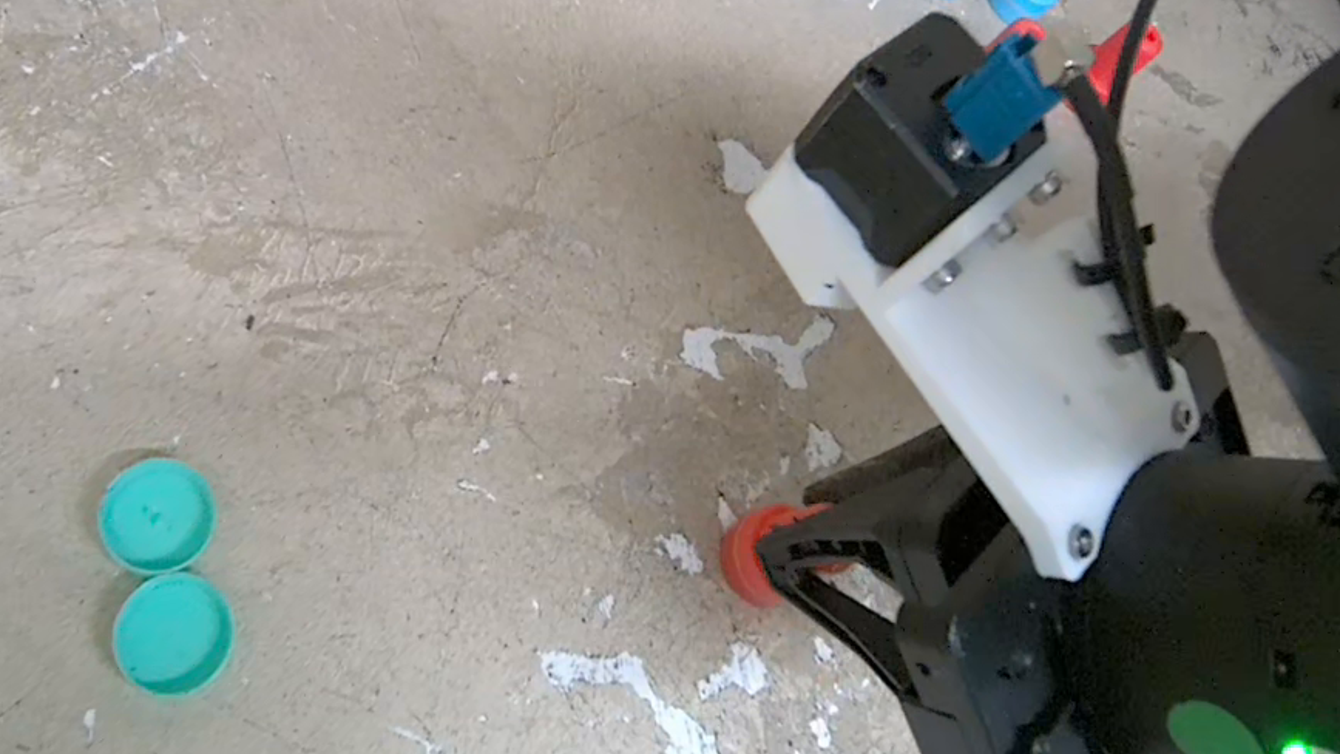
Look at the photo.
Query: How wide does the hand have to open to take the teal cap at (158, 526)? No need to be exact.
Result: 3 cm
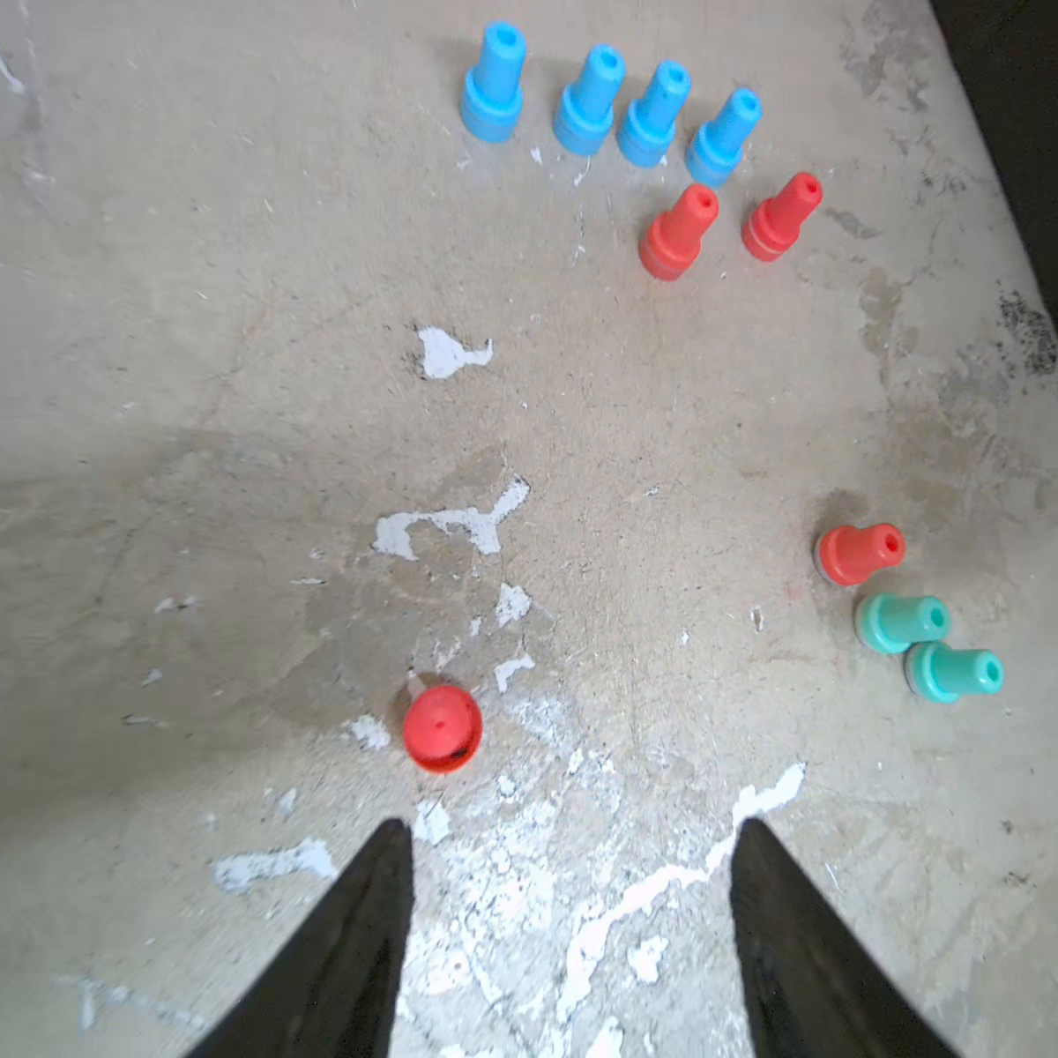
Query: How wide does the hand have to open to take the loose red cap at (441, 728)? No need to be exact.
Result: 3 cm
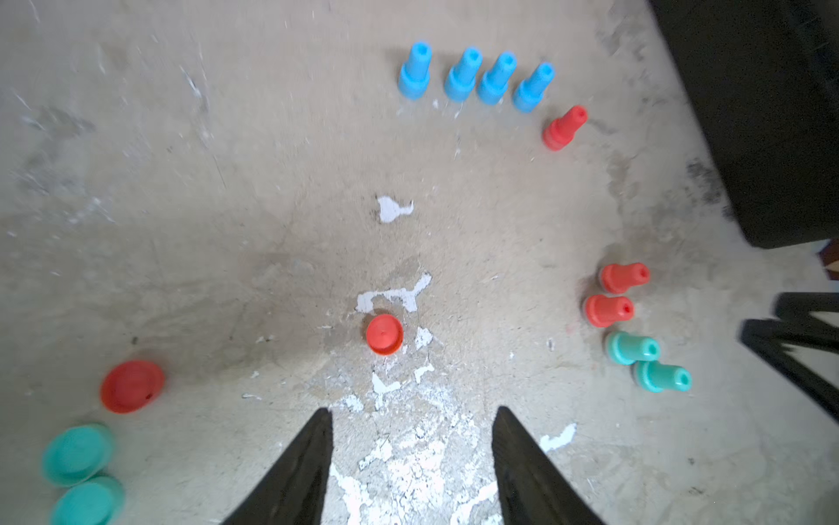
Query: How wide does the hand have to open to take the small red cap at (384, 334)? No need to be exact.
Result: 3 cm
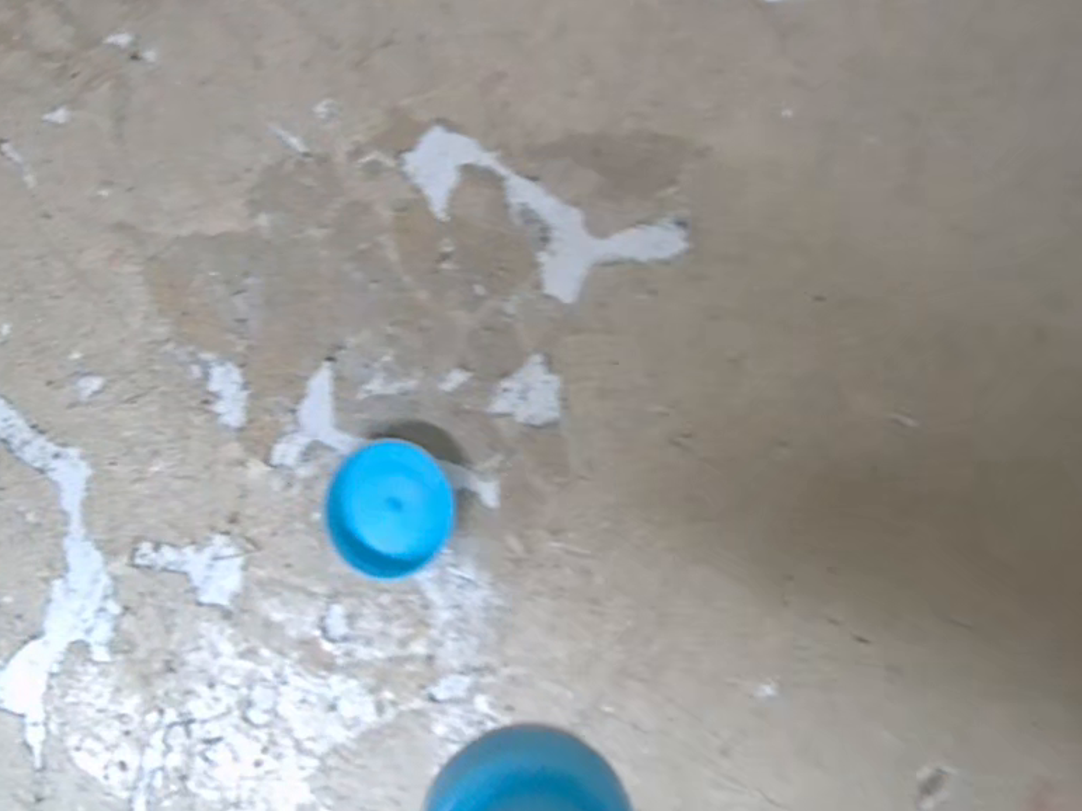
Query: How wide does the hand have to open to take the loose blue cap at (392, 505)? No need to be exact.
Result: 3 cm
